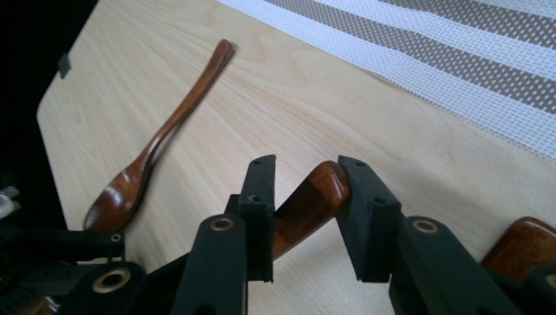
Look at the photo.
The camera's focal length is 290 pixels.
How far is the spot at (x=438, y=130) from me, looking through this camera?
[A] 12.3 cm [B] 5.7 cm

[A] 12.3 cm

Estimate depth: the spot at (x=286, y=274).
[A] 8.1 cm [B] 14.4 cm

[B] 14.4 cm

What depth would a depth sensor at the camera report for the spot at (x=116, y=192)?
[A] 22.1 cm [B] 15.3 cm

[A] 22.1 cm

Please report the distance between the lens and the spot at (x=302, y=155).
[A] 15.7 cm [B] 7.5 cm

[A] 15.7 cm

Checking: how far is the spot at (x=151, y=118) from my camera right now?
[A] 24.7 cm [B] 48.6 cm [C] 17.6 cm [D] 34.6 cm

[A] 24.7 cm

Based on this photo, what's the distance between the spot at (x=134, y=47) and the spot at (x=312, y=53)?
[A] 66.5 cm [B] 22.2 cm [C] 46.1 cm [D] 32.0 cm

[B] 22.2 cm

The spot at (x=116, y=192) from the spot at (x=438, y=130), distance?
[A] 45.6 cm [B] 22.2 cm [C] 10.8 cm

[B] 22.2 cm

